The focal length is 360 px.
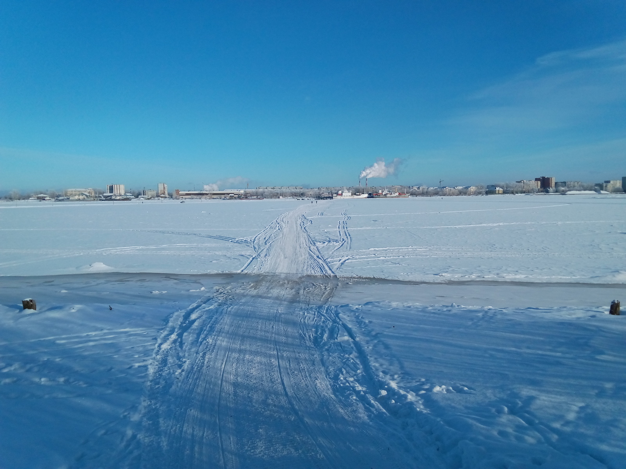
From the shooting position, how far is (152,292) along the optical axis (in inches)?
388

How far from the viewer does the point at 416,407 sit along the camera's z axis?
13.4ft

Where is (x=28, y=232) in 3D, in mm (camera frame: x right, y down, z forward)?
(-19822, -123, 24891)

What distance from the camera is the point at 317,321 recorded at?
7.20m

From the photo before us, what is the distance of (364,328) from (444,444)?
10.9ft

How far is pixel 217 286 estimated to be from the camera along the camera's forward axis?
10.4 m

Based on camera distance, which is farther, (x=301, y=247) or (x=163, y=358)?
(x=301, y=247)

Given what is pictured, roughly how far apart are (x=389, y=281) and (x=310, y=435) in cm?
780

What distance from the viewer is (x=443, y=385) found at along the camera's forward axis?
459 cm

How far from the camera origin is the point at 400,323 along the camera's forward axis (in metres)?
7.02

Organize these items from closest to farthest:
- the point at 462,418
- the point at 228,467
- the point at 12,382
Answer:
the point at 228,467 → the point at 462,418 → the point at 12,382

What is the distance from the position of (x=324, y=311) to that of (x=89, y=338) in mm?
4509

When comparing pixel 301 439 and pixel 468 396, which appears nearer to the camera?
pixel 301 439

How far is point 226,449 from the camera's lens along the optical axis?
3475 mm

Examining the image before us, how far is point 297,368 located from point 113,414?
232cm

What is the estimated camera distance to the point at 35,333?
21.5ft

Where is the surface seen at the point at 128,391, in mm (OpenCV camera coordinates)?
(-2371, 2020, 4578)

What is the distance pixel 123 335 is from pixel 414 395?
5123 millimetres

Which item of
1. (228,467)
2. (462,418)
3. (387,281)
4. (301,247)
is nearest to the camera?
(228,467)

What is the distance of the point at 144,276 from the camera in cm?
1202

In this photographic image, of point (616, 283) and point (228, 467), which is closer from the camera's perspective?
point (228, 467)

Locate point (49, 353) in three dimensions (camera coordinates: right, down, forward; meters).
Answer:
(-4.22, 1.90, 5.71)

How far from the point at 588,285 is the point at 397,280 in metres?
5.43
